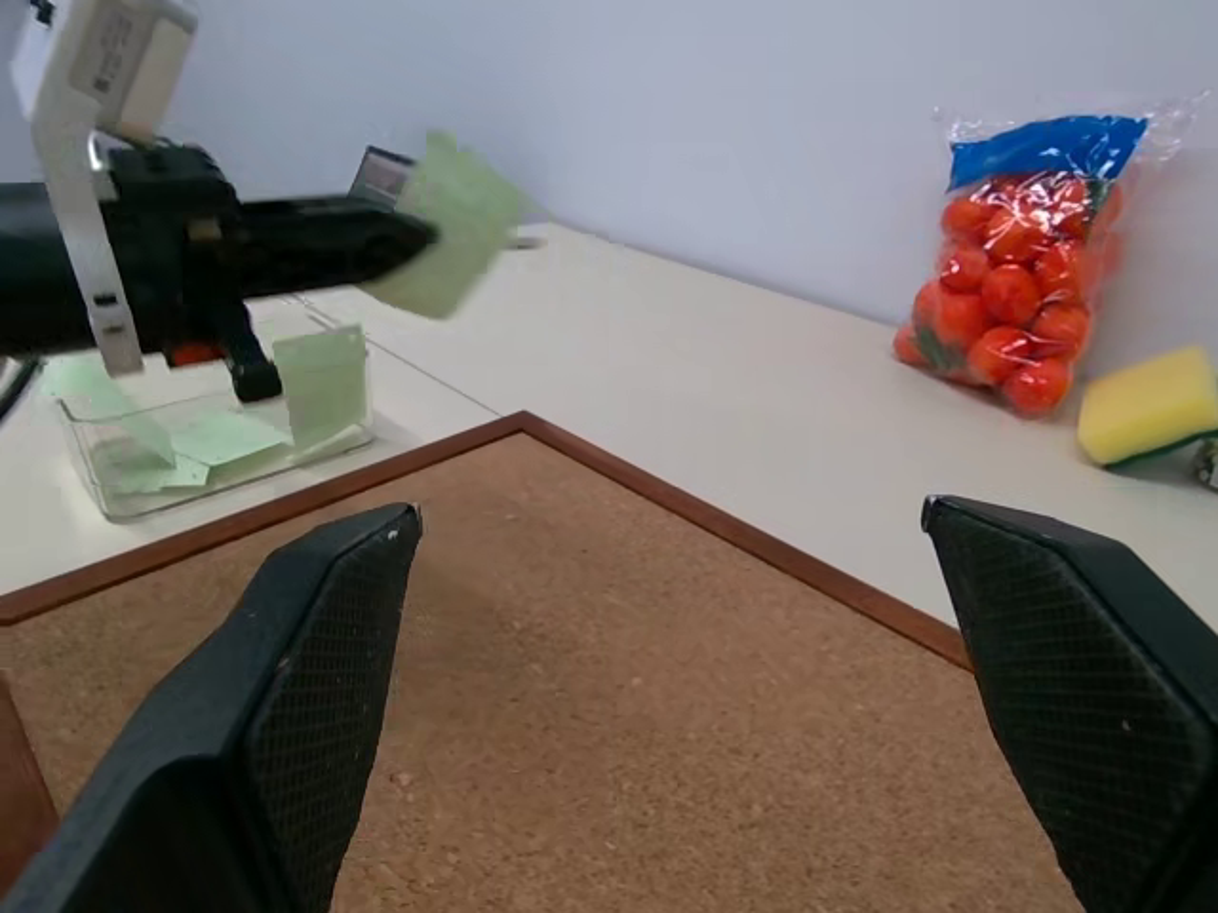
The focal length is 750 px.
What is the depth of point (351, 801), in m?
0.074
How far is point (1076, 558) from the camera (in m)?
0.073
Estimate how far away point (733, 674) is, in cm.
27.2
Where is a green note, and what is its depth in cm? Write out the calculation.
Pixel: (442, 223)
Edges: (413, 310), (482, 162)
Apparent size = sqrt((482 - 413)**2 + (310 - 162)**2) = 163 px
Actual size ~ 6.8 cm
Distance from the camera = focal length * actual size / apparent size = 750 * 6.8 / 163 = 31.3 cm
